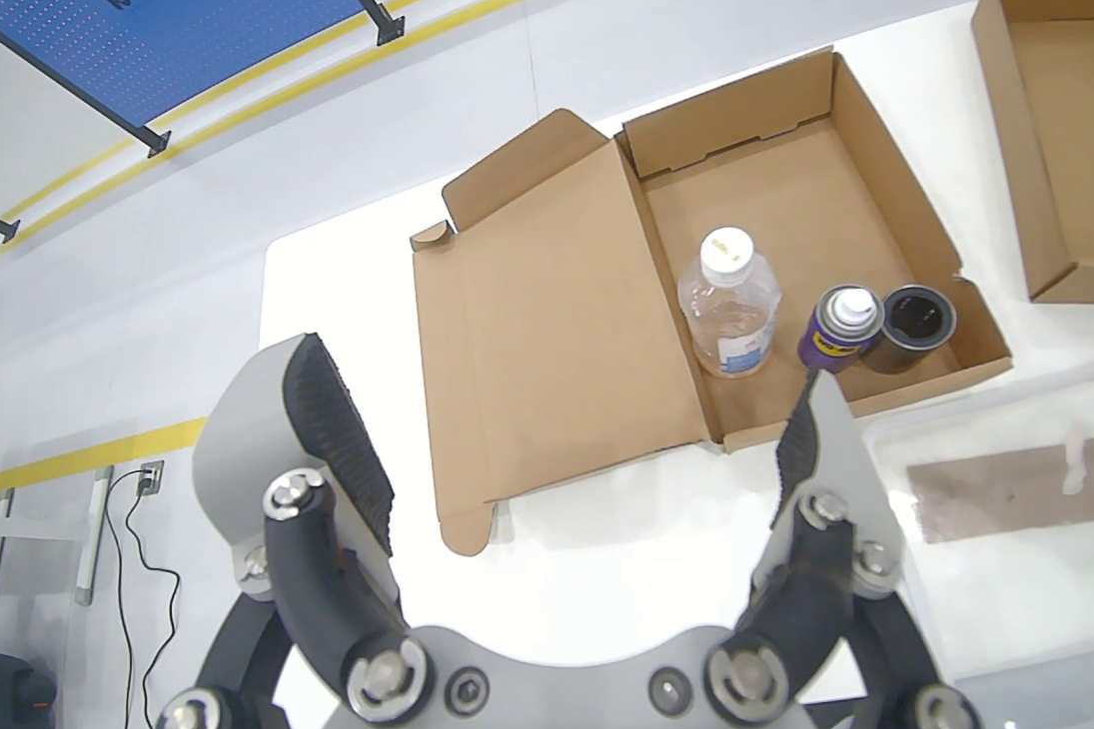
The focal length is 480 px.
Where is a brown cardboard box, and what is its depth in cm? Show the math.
Location: (554, 341)
Edges: (422, 364), (923, 193)
Apparent size = sqrt((923 - 422)^2 + (364 - 193)^2) = 529 px
True size: about 49.0 cm
Distance from the camera = focal length * true size / apparent size = 480 * 49.0 / 529 = 44.5 cm
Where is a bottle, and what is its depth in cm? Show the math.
Location: (727, 297)
Edges: (686, 317), (778, 287)
Apparent size = sqrt((778 - 686)^2 + (317 - 287)^2) = 97 px
True size: about 6.2 cm
Distance from the camera = focal length * true size / apparent size = 480 * 6.2 / 97 = 30.7 cm
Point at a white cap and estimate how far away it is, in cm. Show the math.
Location: (727, 250)
Edges: (726, 227), (726, 287)
Apparent size = 287 - 227 = 60 px
True size: about 3.5 cm
Distance from the camera = focal length * true size / apparent size = 480 * 3.5 / 60 = 28.0 cm
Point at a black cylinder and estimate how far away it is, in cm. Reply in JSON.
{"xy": [919, 323], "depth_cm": 34.9}
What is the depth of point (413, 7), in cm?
207.4
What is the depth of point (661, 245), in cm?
48.4
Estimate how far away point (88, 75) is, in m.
2.007
